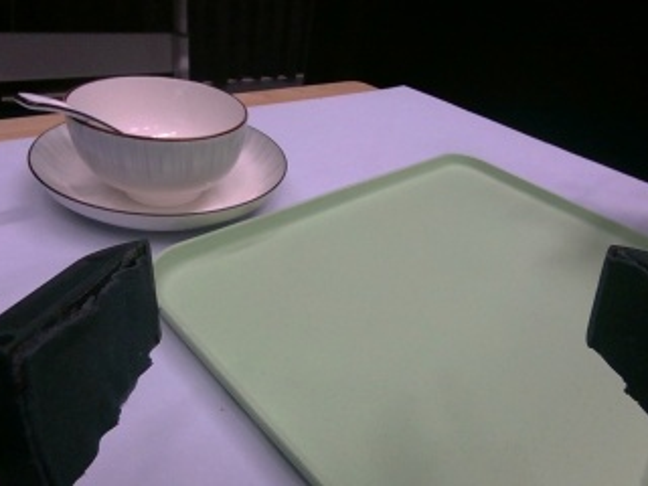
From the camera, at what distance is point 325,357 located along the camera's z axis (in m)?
0.23

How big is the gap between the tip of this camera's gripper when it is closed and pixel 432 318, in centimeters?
17.2

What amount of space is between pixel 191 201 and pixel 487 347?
222mm

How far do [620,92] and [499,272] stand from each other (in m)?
0.80

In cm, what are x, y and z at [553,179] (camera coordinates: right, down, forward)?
(26.8, -7.4, 50.6)

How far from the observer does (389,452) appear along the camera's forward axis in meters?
0.19

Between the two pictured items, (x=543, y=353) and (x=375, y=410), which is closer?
(x=375, y=410)

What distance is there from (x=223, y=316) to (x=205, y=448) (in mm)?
76

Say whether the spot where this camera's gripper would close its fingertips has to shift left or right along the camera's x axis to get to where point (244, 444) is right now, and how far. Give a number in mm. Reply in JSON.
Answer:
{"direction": "left", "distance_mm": 46}

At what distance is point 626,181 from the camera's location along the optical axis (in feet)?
1.77

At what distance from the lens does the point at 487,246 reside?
35.3cm

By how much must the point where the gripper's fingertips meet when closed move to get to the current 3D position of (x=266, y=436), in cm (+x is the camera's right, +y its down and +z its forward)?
(-3.7, 7.6, 7.7)

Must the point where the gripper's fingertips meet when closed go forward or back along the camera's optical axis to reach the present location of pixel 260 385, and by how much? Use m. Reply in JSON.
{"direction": "forward", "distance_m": 0.098}

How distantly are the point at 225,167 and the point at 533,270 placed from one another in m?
0.24

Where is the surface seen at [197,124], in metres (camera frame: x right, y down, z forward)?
(-0.096, -0.090, 0.336)

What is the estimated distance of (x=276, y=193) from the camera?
370mm

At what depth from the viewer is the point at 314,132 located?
50.3 cm

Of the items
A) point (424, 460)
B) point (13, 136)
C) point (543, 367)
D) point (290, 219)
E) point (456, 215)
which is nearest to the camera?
point (424, 460)

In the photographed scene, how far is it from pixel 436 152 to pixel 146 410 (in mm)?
419

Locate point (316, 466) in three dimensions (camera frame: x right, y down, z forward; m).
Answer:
(-0.003, 0.093, 0.182)

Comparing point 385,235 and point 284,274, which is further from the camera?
point 385,235

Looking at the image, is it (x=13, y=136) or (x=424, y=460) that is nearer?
(x=424, y=460)

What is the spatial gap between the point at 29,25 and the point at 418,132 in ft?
5.43

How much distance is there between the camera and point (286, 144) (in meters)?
0.46

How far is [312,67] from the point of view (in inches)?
67.52

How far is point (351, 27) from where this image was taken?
1537 millimetres

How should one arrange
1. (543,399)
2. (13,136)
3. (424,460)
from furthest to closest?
(13,136), (543,399), (424,460)
